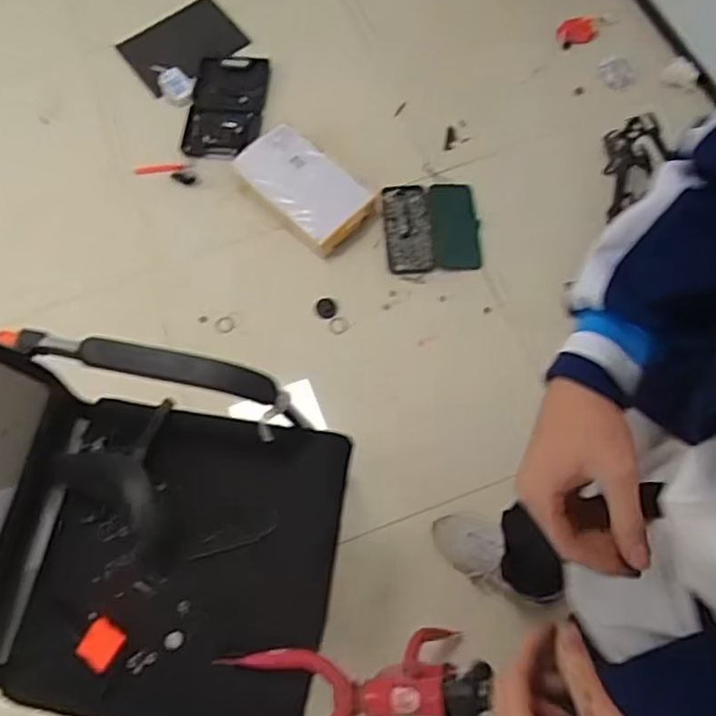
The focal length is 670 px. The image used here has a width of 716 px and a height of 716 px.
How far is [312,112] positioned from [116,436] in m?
1.191

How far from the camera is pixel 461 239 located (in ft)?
5.508

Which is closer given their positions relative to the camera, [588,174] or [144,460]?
[144,460]

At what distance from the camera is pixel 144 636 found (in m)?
0.968

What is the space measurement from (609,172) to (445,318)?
0.596m

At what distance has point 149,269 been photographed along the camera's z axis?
1.652 metres

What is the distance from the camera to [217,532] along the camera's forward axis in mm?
1021

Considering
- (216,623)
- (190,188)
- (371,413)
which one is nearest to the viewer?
(216,623)

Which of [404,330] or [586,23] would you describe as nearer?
[404,330]

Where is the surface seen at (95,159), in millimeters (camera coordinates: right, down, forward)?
(-718, -543, 1780)

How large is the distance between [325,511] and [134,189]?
3.678 feet

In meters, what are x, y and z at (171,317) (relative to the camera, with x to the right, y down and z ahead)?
(-0.465, -0.101, 1.642)

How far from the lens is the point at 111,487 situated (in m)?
0.979

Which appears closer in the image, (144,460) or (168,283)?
(144,460)

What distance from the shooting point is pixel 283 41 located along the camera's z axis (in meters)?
1.902

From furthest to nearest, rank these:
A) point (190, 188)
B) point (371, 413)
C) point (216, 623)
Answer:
point (190, 188)
point (371, 413)
point (216, 623)

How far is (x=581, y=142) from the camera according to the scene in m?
1.791

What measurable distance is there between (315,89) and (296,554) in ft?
4.466

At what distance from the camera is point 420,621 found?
1.476m

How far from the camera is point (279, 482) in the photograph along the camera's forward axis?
1.060m

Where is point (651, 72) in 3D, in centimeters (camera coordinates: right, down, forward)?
(79.3, -77.2, 181.1)

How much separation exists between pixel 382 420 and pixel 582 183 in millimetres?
816

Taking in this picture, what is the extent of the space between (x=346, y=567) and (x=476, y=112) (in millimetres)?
1251
